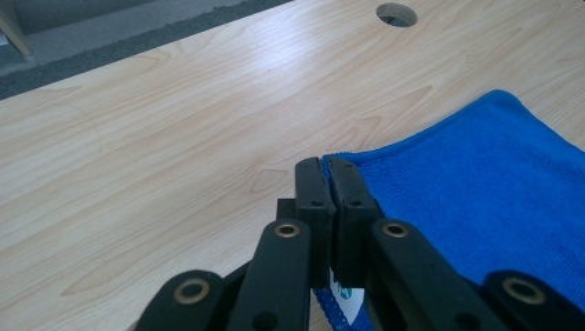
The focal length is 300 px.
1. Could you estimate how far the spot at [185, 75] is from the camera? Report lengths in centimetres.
It's 27.5 cm away.
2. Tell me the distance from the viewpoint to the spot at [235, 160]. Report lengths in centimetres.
Roughly 22.9 cm from the viewpoint.
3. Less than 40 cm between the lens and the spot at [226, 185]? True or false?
true
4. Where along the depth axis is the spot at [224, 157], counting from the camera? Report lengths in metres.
I'd estimate 0.230 m.
